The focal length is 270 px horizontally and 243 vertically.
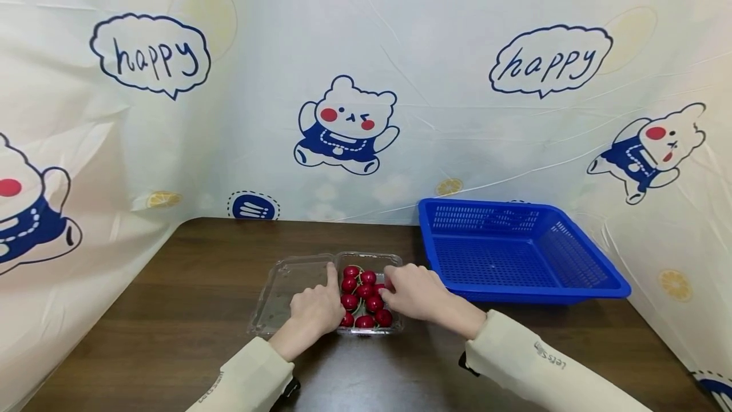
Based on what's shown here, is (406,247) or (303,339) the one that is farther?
(406,247)

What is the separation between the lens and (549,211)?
637mm

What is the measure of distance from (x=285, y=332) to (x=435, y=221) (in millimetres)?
425

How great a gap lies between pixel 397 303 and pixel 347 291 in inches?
7.14

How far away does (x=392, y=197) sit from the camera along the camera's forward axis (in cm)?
64.0

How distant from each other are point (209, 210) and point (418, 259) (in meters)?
0.53

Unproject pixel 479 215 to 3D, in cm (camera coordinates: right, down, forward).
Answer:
(25.5, 2.8, 66.0)

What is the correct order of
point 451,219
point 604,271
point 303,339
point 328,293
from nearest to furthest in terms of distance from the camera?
point 303,339 → point 328,293 → point 604,271 → point 451,219

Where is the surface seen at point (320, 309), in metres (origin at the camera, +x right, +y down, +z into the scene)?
(-0.080, 0.165, 0.384)

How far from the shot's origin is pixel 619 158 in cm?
57.0

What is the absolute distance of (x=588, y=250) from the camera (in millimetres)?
539

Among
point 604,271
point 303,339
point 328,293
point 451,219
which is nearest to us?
point 303,339

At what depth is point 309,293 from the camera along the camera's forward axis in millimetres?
422

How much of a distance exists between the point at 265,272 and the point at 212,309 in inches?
4.38

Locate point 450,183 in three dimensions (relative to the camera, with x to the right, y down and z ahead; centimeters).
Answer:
(16.9, -5.4, 61.0)

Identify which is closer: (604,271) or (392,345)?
(392,345)

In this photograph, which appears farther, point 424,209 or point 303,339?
point 424,209

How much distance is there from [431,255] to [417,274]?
4.70 inches

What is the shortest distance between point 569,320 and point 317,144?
0.62m

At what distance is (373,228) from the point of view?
72.4 cm

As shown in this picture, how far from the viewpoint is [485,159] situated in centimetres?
56.3

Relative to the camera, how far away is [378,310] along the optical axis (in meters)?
0.48

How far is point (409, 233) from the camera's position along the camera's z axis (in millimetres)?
715
